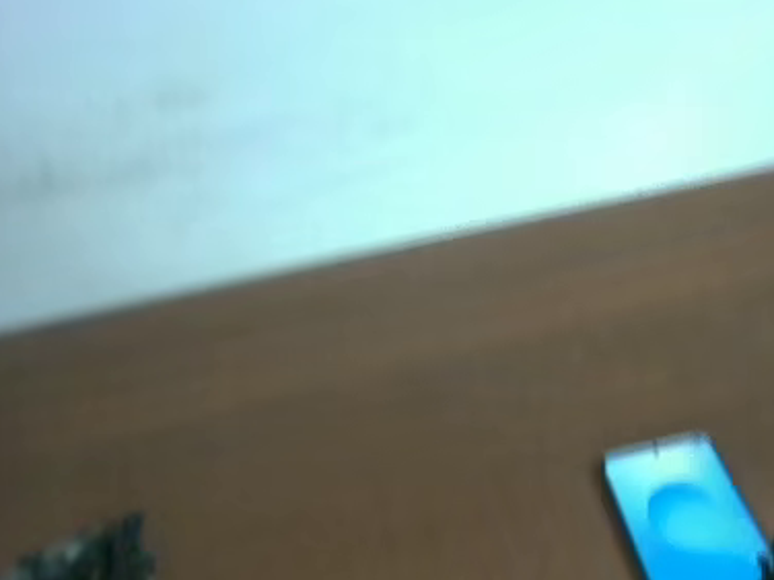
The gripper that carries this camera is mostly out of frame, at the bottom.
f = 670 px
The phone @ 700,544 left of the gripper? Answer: no
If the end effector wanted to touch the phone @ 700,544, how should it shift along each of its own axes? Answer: 135 millimetres to the right / 212 millimetres down / 226 millimetres forward
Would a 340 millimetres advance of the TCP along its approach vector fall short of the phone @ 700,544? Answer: no
